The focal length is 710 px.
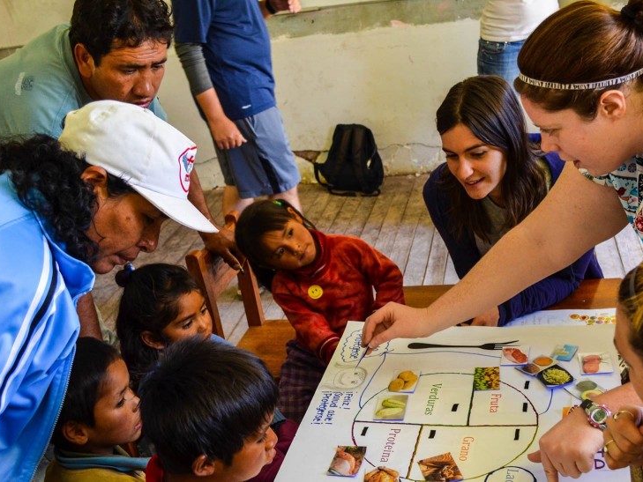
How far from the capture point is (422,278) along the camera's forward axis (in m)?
3.28

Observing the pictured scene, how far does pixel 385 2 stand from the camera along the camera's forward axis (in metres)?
4.13

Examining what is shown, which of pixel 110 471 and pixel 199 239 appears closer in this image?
pixel 110 471

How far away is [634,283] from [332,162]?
12.0ft

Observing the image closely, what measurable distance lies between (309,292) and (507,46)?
1678 millimetres

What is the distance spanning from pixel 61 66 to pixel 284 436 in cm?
111

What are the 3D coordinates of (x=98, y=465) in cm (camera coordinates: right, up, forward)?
(-45, -45, 144)

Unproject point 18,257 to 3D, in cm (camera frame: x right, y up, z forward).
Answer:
(-47, -3, 112)

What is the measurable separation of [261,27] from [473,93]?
55.5 inches

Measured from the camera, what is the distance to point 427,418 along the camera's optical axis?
129 cm

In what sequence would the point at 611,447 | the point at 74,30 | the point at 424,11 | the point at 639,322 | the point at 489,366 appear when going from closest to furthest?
the point at 639,322, the point at 611,447, the point at 489,366, the point at 74,30, the point at 424,11

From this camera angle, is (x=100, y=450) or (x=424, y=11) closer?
(x=100, y=450)

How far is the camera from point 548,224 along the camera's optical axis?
147 centimetres

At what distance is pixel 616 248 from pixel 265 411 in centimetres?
246

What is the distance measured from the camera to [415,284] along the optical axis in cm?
326

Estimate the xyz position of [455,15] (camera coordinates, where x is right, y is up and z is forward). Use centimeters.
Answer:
(77, 130, 406)

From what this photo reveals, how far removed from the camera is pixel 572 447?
104cm

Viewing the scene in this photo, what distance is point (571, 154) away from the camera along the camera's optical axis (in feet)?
4.19

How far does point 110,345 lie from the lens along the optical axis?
1550 mm

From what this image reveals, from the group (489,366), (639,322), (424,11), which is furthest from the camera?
(424,11)

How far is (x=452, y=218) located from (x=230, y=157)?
1.42 m

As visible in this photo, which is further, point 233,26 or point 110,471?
point 233,26

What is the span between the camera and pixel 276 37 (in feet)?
14.4
